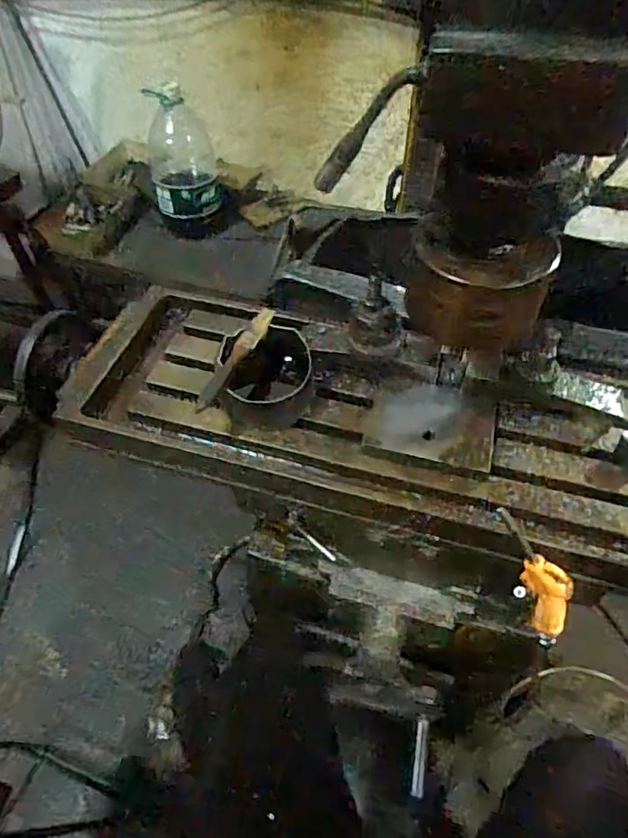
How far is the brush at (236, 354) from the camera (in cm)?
57.6
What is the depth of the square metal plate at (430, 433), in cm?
57.5
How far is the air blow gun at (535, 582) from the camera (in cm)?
53.0
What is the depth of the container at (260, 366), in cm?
58.8
